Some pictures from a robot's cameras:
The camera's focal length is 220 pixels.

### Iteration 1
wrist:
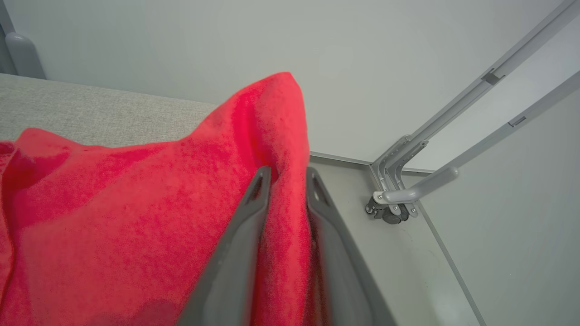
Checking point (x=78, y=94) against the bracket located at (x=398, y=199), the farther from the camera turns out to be the bracket located at (x=398, y=199).
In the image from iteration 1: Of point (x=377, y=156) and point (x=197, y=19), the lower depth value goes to point (x=197, y=19).
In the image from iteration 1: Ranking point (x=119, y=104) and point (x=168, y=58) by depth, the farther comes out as point (x=168, y=58).

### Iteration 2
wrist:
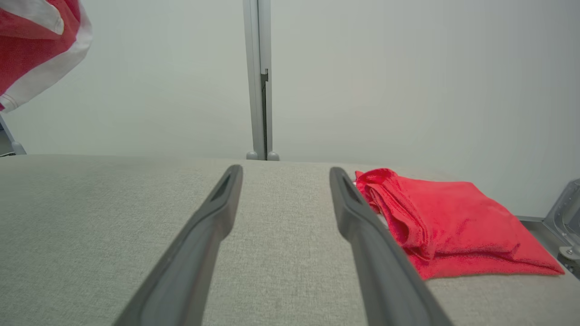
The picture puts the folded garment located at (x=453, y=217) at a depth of 25 centimeters.
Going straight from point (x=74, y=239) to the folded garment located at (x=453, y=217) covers 44 centimeters.
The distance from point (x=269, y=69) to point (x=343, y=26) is 22 centimeters.
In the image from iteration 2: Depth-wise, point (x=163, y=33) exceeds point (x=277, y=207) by 29 centimeters.
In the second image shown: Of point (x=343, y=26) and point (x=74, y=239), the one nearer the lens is point (x=74, y=239).
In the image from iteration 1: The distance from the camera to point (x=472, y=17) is 47 centimeters.
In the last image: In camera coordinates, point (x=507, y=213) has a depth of 28 centimeters.
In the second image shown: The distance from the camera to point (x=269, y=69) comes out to 62 centimeters.
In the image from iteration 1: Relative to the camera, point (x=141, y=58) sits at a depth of 42 centimeters.
